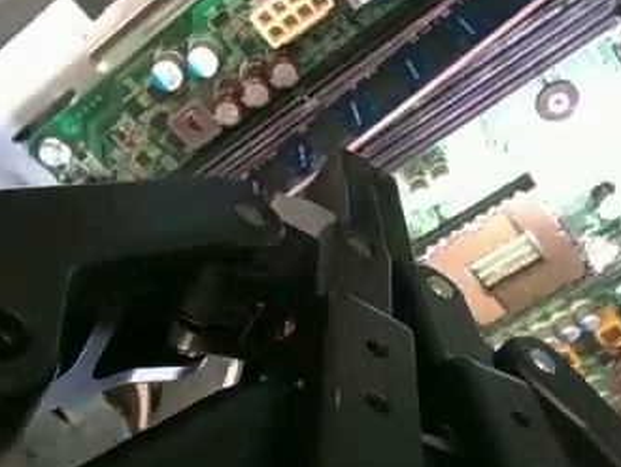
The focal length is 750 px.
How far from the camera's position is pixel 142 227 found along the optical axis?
3.88 inches

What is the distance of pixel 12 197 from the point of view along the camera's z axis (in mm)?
89

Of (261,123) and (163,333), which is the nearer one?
(163,333)

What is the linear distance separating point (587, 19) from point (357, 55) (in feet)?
0.189

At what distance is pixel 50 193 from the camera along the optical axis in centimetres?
9.3

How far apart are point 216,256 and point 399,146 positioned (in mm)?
104

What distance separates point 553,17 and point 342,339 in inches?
4.97

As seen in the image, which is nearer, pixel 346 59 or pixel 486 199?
pixel 346 59

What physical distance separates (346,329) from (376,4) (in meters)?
0.116

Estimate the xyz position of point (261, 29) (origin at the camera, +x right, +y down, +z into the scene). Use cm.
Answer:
(-1.2, -4.8, 17.5)

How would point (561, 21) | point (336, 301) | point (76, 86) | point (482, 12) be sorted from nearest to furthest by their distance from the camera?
point (336, 301) → point (482, 12) → point (561, 21) → point (76, 86)

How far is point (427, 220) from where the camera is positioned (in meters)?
0.221

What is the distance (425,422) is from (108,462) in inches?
1.74

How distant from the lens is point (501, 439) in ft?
0.272

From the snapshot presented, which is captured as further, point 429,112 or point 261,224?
point 429,112

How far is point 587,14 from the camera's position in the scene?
18.1cm

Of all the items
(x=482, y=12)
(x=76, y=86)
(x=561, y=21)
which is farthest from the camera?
(x=76, y=86)

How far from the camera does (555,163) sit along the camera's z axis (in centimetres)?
21.1

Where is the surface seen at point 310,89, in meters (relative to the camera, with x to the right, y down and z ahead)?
(0.000, -0.037, 0.190)

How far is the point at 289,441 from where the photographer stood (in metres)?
0.080

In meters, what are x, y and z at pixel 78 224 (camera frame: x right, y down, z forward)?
(-0.028, -0.001, 0.092)

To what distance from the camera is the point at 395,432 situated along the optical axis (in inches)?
3.06

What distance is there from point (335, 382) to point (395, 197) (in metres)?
0.073
